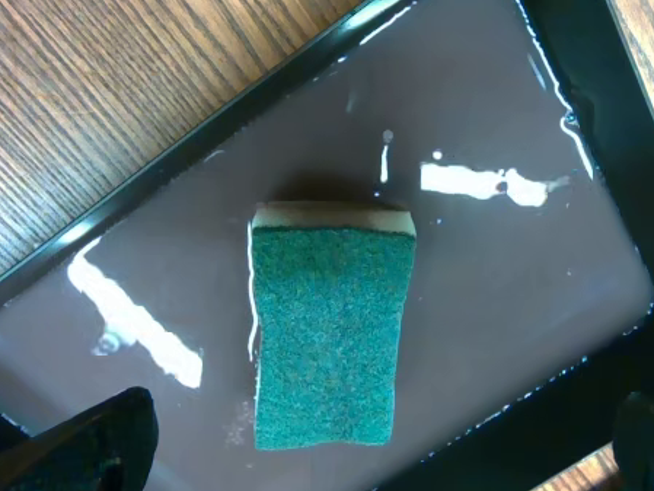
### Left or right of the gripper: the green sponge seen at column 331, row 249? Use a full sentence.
Relative to the end effector, the green sponge seen at column 331, row 249 falls on the left.

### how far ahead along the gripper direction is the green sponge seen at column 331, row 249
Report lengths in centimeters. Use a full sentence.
The fingertips would draw even with the green sponge seen at column 331, row 249 after a forward move of 6.7cm.

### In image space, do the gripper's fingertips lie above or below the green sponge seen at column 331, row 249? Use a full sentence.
The gripper's fingertips appear below the green sponge seen at column 331, row 249 in the picture.

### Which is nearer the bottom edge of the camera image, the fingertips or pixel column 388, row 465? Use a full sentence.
Pixel column 388, row 465 is closer to the bottom edge than the fingertips.

